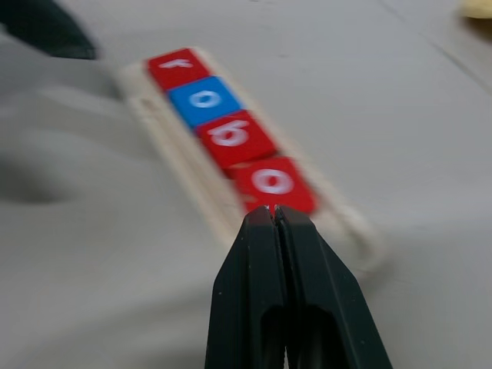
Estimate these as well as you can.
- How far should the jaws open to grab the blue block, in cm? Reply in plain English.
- The real-world width of the blue block is close to 2.8 cm.
